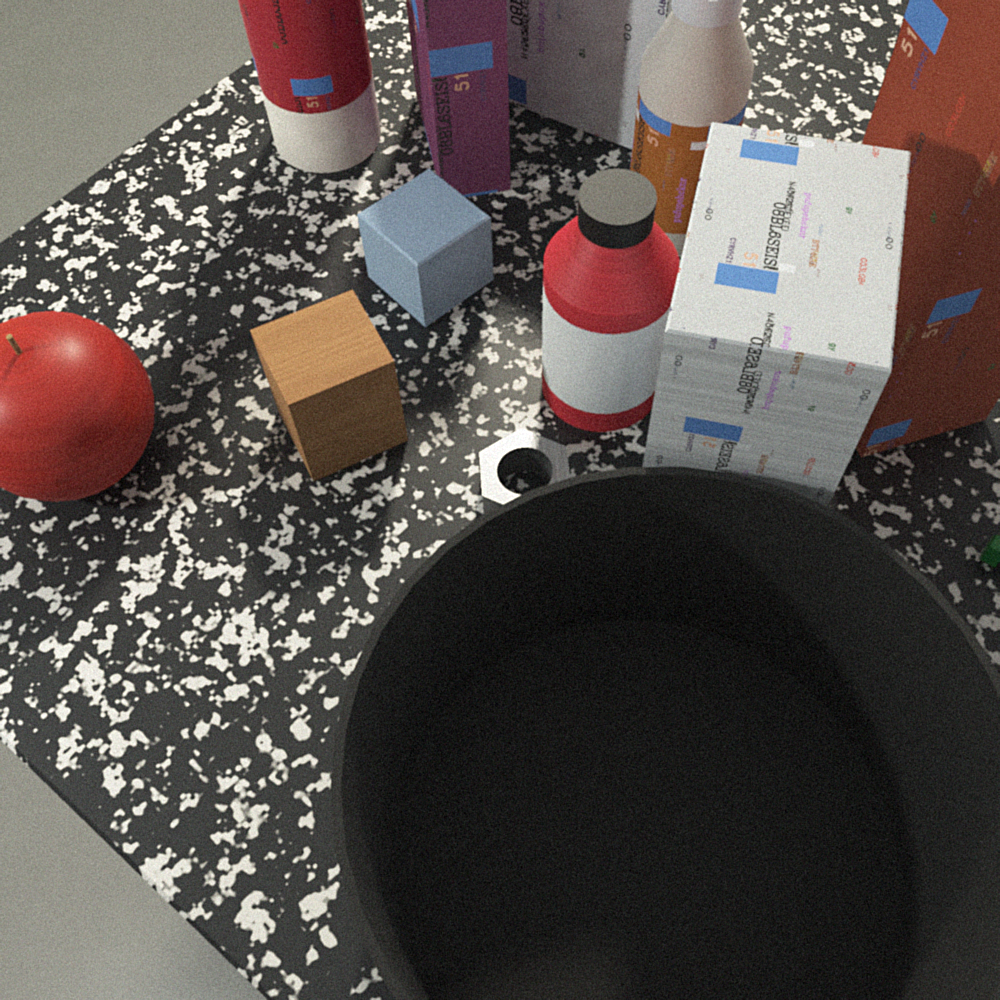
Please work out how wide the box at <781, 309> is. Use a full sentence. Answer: Width-wise, the box at <781, 309> comes in at 64 millimeters.
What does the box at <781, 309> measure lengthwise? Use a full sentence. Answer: Measured along its longest side, the box at <781, 309> is about 113 millimeters.
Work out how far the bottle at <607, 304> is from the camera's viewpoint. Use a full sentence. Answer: The depth of the bottle at <607, 304> is 432 millimeters.
